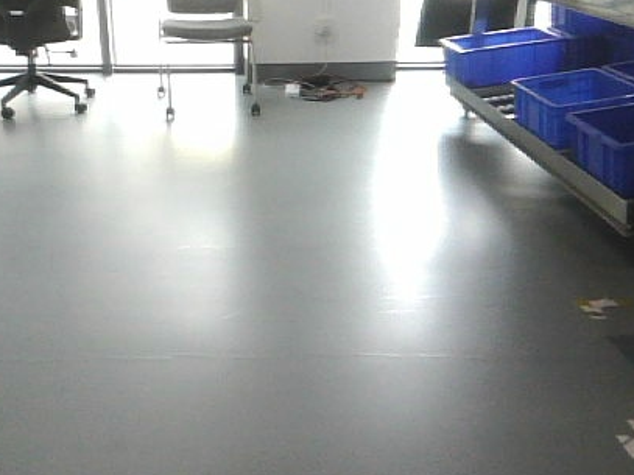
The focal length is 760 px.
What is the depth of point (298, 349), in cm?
181.8
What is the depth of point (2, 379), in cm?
172.3
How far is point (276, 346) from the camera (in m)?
1.830
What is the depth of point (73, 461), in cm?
146.9
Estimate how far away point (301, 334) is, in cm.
188.6
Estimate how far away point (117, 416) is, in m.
1.579
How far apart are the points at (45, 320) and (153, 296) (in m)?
0.300
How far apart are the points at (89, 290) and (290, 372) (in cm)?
69.8
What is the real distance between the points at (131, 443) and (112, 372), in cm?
27.4
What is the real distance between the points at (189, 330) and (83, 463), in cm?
50.1
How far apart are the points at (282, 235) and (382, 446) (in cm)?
99.5
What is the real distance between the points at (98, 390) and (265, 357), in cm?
39.6
